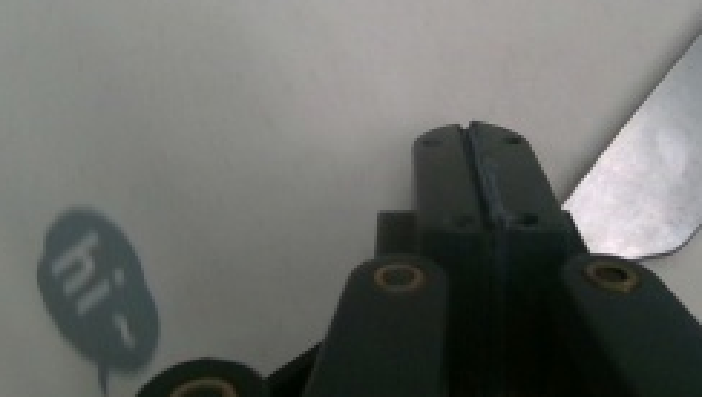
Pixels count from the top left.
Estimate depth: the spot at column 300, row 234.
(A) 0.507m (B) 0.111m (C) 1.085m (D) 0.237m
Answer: B
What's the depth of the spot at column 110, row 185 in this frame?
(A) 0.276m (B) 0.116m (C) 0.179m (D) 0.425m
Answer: B
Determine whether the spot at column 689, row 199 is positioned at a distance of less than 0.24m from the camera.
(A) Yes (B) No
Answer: A
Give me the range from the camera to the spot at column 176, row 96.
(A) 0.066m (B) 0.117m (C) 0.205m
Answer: B
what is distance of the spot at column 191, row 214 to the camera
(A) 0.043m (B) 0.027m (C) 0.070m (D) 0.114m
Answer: D
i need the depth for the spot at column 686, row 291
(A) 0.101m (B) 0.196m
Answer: A
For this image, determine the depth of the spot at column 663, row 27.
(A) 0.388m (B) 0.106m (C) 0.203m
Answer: B
